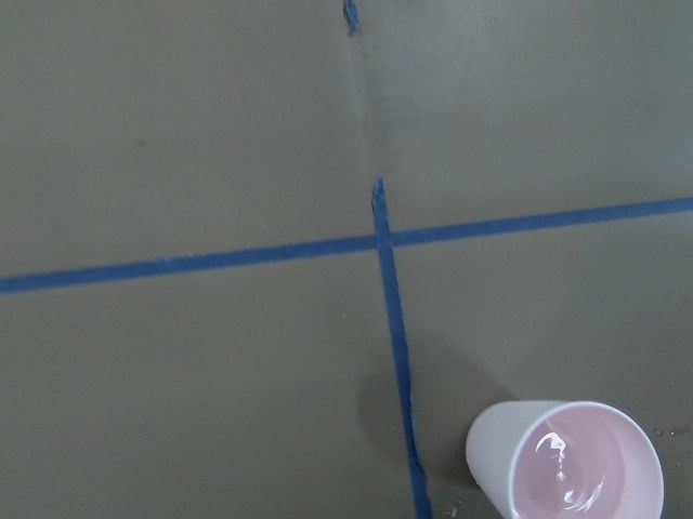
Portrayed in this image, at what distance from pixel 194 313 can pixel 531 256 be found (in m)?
0.217

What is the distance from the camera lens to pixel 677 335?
336 mm

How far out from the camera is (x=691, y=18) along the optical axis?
37.9cm

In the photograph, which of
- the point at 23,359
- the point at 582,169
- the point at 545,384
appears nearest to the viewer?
the point at 23,359

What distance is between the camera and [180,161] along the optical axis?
12.31 inches

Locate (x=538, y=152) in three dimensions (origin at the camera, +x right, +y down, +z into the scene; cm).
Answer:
(13.1, -7.5, 34.5)

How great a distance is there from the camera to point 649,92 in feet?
1.192

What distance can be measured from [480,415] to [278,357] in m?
0.127

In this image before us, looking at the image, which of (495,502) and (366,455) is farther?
(366,455)

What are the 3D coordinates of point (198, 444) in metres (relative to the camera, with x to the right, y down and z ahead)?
(-0.085, 0.105, 0.289)

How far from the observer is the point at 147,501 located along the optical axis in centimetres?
28.1

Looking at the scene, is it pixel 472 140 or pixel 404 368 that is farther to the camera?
pixel 472 140

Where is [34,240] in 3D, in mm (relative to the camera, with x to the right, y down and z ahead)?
(-184, -13, 295)

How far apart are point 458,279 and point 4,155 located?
0.944 ft

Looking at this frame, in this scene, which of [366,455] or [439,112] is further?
[439,112]

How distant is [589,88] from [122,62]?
317 millimetres

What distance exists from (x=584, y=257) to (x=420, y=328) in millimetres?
123

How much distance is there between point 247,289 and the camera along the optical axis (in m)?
0.306

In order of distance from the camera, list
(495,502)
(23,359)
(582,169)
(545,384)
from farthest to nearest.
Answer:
(582,169) > (545,384) > (23,359) > (495,502)

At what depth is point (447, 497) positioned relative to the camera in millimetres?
303

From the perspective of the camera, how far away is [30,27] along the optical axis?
0.314 meters

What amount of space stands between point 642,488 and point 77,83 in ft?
1.299

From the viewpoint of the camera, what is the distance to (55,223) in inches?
11.73
